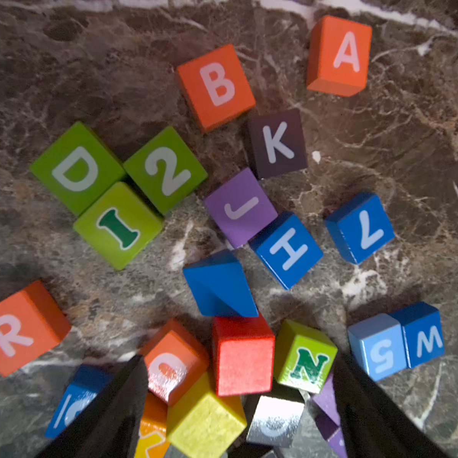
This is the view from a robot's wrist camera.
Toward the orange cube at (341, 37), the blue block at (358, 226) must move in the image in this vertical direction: up.
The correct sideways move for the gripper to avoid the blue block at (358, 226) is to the left.
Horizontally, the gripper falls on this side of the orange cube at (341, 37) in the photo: left
